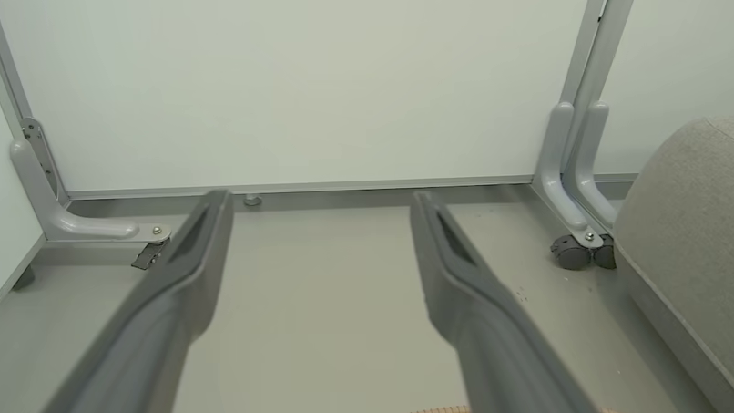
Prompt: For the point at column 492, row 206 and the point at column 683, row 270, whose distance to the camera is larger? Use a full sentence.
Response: Checking the point at column 492, row 206 against the point at column 683, row 270, the farther from the camera turns out to be the point at column 492, row 206.

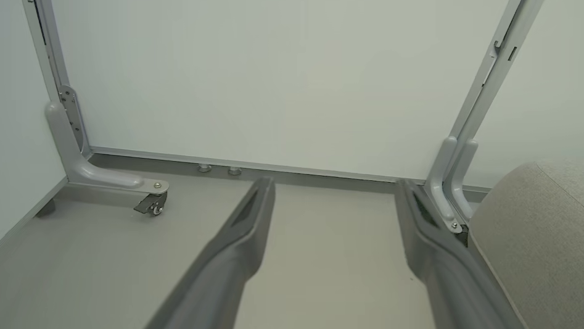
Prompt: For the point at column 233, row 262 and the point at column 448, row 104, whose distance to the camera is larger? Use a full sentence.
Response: Checking the point at column 233, row 262 against the point at column 448, row 104, the farther from the camera turns out to be the point at column 448, row 104.

